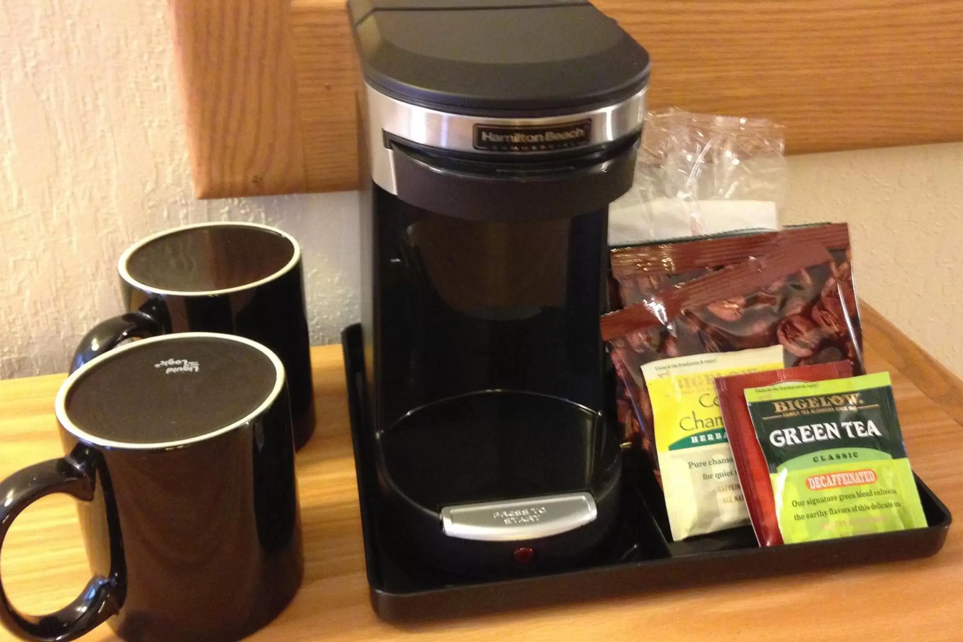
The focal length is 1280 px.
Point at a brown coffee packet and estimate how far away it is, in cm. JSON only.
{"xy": [740, 320], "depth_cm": 58.3}
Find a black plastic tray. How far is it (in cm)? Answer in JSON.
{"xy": [616, 560], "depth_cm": 53.1}
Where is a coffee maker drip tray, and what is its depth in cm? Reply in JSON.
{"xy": [499, 482], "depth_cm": 53.1}
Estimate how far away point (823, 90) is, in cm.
67.3
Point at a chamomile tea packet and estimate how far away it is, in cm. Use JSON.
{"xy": [699, 438], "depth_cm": 55.2}
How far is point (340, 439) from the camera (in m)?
0.613
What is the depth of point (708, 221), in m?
0.607
